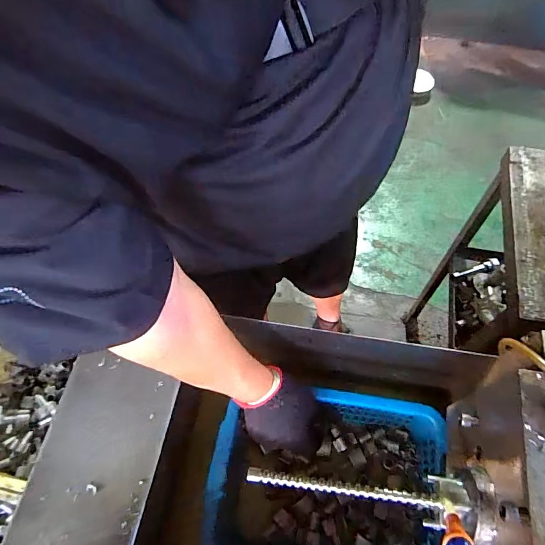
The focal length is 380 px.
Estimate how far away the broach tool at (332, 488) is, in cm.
40.4
